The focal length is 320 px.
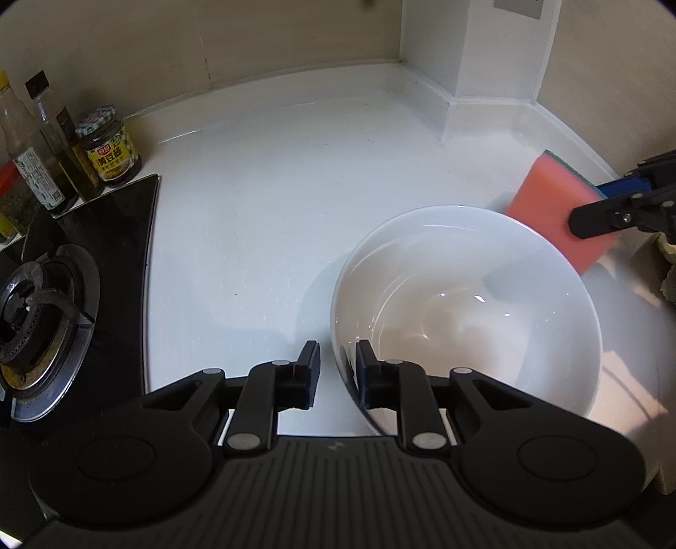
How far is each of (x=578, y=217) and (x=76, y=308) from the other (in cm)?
36.5

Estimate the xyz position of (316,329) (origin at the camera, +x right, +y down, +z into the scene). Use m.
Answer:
(-0.018, 0.039, 0.221)

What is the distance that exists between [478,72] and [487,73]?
13mm

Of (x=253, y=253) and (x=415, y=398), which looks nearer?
(x=415, y=398)

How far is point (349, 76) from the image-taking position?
0.388 meters

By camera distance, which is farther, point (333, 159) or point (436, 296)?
point (333, 159)

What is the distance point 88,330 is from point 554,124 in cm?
55.9

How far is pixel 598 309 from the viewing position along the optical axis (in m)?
0.220

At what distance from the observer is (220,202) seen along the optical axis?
294mm

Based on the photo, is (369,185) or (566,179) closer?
(566,179)

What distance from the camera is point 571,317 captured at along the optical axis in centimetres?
14.6

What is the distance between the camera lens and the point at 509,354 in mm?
183

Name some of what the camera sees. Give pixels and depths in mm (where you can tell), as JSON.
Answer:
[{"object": "steel-ringed burner", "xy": [30, 304]}, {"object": "glossy white bench", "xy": [271, 203], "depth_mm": 291}, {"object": "round white ceramic bowl", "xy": [465, 313], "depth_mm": 197}, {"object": "black glass gas hob", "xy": [106, 237]}]

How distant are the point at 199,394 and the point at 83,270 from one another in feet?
0.859

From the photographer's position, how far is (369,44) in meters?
0.361

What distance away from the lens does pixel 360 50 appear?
366 mm

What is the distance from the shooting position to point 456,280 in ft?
0.645

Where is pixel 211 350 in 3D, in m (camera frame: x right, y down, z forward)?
(-0.094, 0.055, 0.210)
